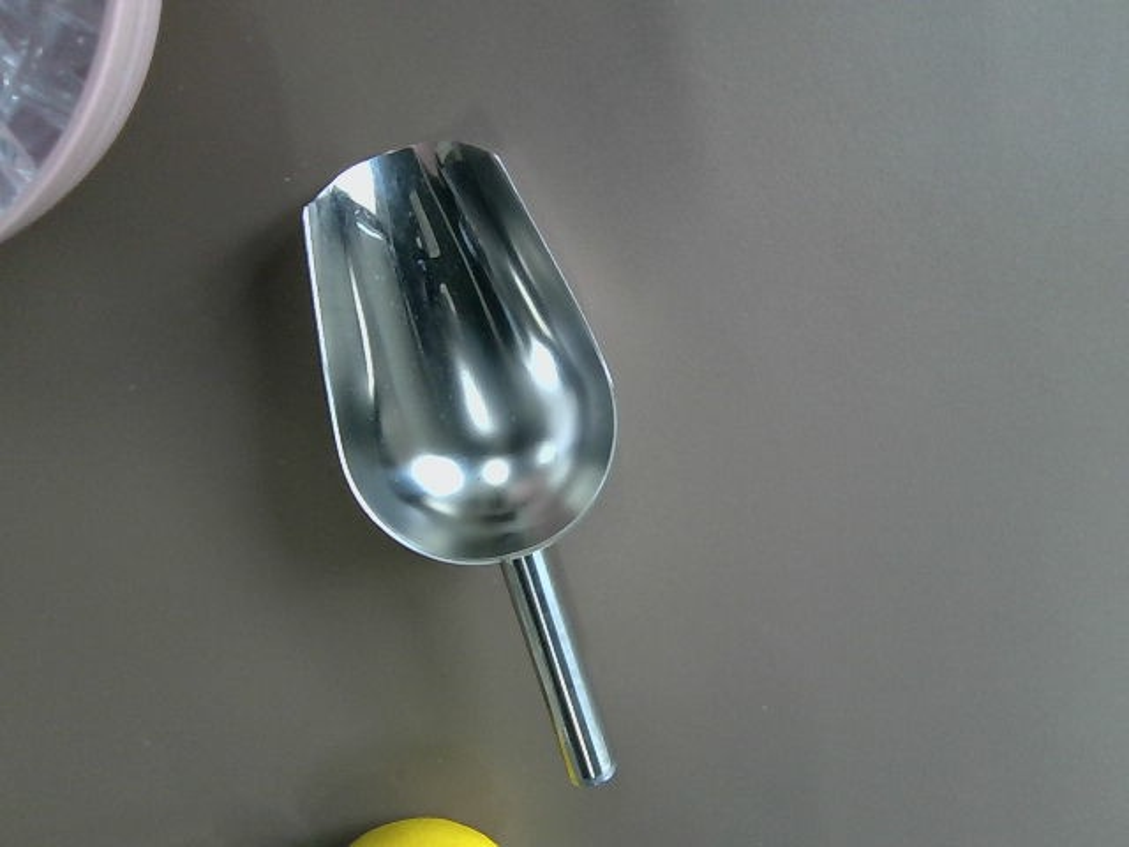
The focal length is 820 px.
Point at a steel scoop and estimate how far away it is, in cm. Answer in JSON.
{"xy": [468, 424], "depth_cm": 29.9}
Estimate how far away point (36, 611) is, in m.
0.331
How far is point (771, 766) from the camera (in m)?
0.379
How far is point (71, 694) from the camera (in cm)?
34.3
